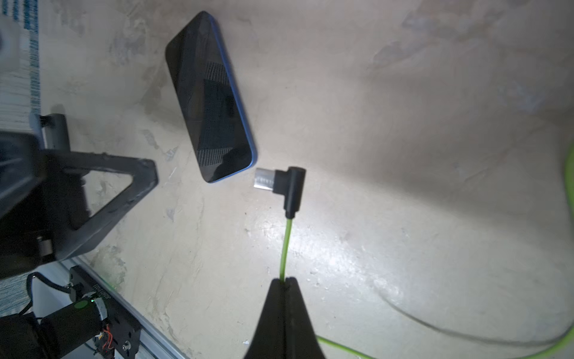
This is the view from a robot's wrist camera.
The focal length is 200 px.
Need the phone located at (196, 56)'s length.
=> It measures roughly 15.5 cm.
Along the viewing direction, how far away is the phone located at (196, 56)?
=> About 21.1 cm.
